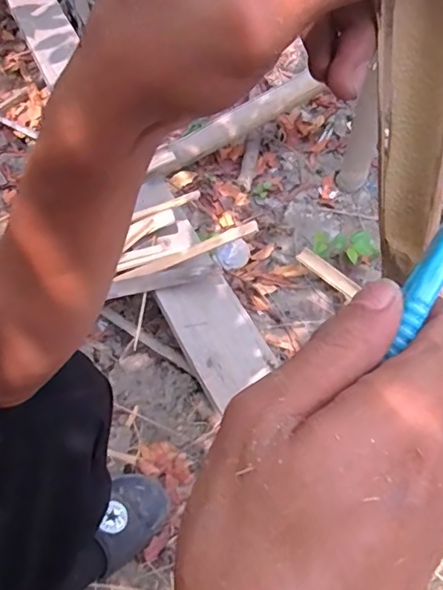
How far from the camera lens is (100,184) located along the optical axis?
0.19m

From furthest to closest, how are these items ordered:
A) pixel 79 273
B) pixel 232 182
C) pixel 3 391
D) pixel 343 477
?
pixel 232 182, pixel 3 391, pixel 79 273, pixel 343 477

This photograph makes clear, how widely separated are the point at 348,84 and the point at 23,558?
1.310ft

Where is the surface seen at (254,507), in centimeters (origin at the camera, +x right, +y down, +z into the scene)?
(0.8, 5.0, 13.1)

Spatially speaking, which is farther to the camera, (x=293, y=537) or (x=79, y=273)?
(x=79, y=273)

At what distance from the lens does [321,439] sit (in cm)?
13.1

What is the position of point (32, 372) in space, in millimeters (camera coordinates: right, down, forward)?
(-109, 43, 306)

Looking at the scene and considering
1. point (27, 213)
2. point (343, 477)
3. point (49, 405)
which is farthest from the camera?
point (49, 405)

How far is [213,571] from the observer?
131mm

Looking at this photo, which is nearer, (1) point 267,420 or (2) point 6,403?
(1) point 267,420

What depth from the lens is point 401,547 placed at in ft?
0.43

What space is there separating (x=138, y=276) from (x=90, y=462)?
1.644ft

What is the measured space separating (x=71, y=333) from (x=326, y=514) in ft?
0.62

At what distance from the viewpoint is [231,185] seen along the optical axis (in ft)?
3.94

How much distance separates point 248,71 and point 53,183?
91 mm

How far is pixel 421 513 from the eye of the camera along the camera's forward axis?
0.432ft

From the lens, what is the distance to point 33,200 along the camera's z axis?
0.20m

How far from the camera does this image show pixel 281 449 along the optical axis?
13.3 cm

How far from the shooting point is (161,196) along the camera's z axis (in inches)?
36.11

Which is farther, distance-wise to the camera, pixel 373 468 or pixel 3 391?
pixel 3 391

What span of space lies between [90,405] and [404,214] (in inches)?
10.59

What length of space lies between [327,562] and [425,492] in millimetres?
30

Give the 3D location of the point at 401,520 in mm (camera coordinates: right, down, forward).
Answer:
(44, 54, 130)
